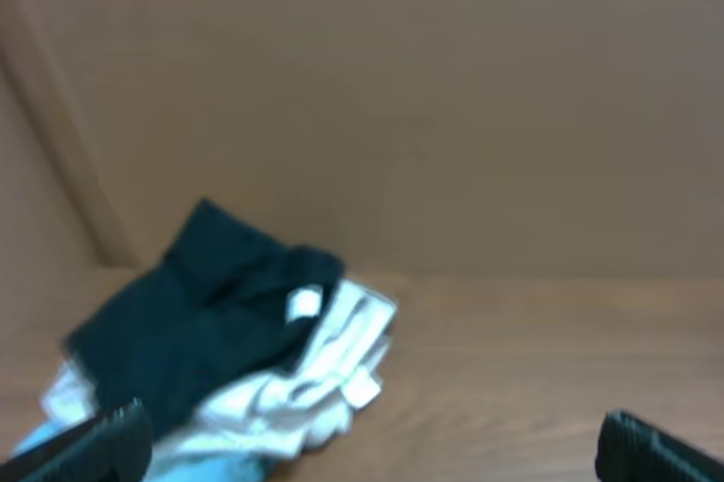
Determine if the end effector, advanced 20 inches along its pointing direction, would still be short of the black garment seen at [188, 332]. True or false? false
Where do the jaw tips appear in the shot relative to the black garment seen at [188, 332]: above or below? below
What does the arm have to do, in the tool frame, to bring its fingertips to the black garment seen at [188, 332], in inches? 6.7 inches to the left; 6.7 inches down; 10.9 inches forward
